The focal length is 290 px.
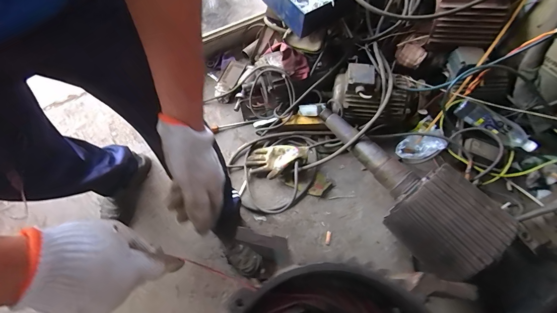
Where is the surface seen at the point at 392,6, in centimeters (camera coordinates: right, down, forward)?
(40.8, -53.6, 102.3)

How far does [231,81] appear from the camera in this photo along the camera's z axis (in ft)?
3.652

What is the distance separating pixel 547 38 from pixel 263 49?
79.2 centimetres

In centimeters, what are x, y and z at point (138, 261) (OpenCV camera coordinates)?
(-13.9, 10.5, 28.4)

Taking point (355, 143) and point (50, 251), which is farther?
point (355, 143)

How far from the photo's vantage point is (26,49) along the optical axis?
1.310ft

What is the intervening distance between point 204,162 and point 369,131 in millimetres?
759

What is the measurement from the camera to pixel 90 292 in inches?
10.16

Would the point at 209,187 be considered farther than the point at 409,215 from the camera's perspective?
No

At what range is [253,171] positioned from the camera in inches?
38.39

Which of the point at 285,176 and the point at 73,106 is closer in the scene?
the point at 285,176

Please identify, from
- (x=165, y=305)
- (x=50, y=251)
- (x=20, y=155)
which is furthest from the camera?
(x=165, y=305)

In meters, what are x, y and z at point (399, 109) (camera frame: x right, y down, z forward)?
(0.377, -0.145, 0.889)

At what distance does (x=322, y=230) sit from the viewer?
89.3 cm

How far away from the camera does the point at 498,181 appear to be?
0.913 metres

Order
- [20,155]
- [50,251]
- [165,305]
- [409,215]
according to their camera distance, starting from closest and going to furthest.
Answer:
[50,251]
[20,155]
[409,215]
[165,305]

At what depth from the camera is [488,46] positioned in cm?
86.4

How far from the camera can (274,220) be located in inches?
35.91

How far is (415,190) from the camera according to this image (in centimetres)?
70.7

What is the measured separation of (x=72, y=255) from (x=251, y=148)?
77.7 centimetres

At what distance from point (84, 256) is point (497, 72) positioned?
1090 millimetres

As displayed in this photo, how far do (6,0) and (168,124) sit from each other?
244 millimetres

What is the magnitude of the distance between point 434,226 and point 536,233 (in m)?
0.327
